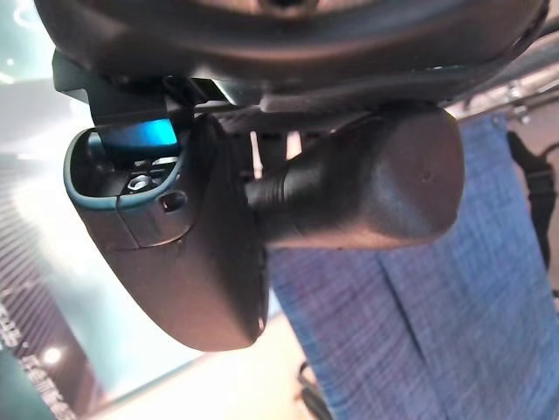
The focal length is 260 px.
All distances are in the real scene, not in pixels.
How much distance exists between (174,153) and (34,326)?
4.411ft

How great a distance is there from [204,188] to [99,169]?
0.97 inches

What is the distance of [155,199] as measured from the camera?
5.5 cm

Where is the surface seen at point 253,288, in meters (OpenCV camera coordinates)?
(-0.009, 0.023, 0.087)

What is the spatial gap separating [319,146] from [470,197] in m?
0.34

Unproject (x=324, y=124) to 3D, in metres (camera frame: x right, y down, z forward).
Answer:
(0.015, -0.031, 0.088)

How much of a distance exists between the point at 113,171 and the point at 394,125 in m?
0.07

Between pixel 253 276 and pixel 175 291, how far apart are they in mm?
25

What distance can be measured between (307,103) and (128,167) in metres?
0.05

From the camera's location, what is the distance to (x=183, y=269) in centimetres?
6.8

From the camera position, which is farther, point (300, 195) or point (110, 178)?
point (300, 195)

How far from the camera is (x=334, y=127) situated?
0.09 m

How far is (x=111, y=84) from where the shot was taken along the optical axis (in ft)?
0.18

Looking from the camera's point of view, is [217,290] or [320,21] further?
[217,290]

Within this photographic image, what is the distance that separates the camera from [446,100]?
0.07 meters

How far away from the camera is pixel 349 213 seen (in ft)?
0.24

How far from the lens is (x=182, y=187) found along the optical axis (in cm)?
5.7

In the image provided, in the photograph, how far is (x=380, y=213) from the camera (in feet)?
0.23

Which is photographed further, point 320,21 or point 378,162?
point 378,162

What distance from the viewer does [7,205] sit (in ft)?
3.19

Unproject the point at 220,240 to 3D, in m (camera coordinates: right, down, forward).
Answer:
(-0.016, 0.006, 0.070)
